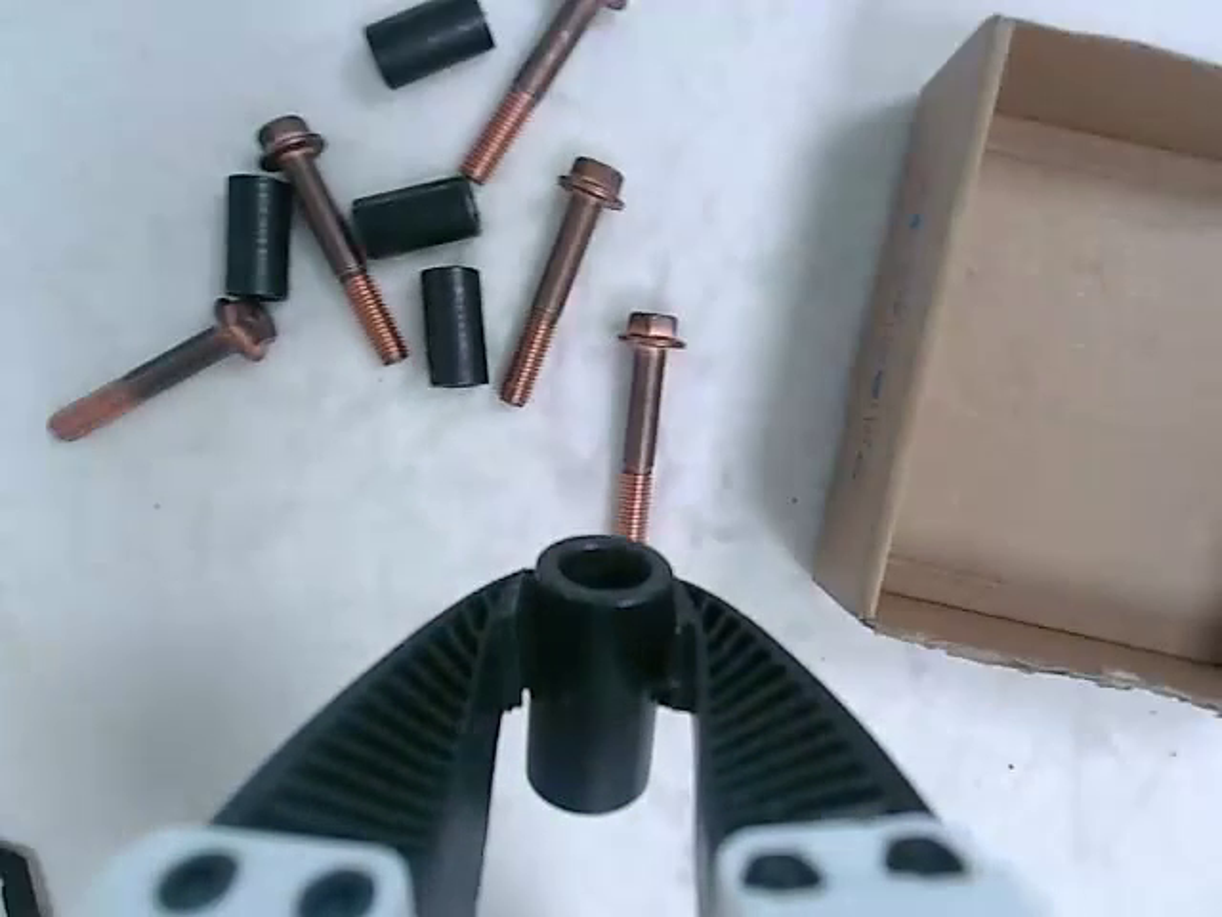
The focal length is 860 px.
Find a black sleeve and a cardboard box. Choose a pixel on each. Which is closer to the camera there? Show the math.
Black sleeve: at (587, 711), depth ≈ 12.4 cm
Cardboard box: at (915, 325), depth ≈ 21.6 cm
Comparison: 12.4 < 21.6
Answer: black sleeve
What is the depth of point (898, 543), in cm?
26.2
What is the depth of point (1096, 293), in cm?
25.4
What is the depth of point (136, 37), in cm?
25.6
